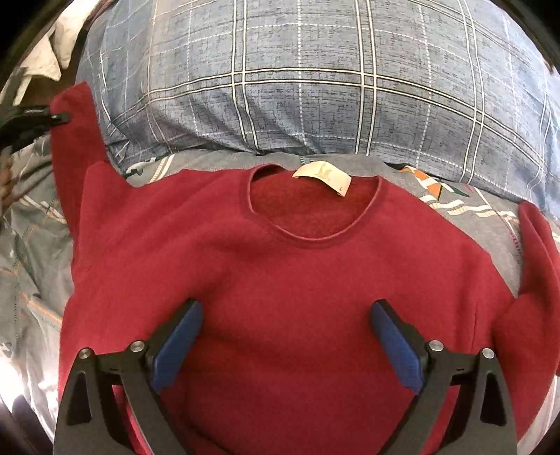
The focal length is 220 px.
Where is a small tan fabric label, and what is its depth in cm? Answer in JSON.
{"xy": [339, 180], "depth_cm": 16.9}
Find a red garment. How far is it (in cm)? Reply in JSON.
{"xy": [286, 370], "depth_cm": 9.6}
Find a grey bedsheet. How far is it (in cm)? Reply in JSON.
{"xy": [323, 76], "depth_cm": 19.2}
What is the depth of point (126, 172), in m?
0.288
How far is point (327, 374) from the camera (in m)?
0.092
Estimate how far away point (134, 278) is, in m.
0.125
